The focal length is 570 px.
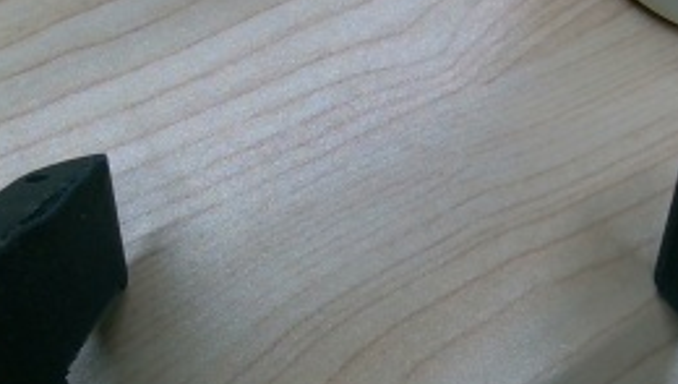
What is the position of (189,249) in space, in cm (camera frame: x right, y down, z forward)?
(-2.7, 1.0, 10.2)

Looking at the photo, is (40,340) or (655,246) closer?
(40,340)

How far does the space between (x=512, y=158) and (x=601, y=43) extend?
0.114 feet

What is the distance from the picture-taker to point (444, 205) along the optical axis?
104 mm

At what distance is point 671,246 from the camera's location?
84 millimetres

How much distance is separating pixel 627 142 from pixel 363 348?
0.213 feet

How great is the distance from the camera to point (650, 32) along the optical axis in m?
0.119

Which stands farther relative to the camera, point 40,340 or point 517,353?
point 517,353

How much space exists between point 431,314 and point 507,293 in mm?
14

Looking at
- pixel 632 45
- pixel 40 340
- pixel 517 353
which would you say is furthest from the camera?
pixel 632 45

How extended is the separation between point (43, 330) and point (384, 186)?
61mm

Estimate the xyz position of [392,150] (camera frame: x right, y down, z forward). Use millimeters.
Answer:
(10, -8, 109)

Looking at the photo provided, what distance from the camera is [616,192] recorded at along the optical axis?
0.344ft

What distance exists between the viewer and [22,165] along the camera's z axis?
10.8 centimetres

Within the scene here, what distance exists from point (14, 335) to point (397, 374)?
5.6 cm

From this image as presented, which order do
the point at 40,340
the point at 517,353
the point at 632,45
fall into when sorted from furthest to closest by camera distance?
1. the point at 632,45
2. the point at 517,353
3. the point at 40,340

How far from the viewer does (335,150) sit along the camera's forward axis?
10.9 cm

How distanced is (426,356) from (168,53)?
0.257 feet

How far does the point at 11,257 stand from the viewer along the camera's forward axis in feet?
0.204

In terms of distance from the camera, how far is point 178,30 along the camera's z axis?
120 mm

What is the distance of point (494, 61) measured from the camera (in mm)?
116

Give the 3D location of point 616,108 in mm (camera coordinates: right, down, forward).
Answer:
(56, -17, 112)

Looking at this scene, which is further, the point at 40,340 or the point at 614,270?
the point at 614,270
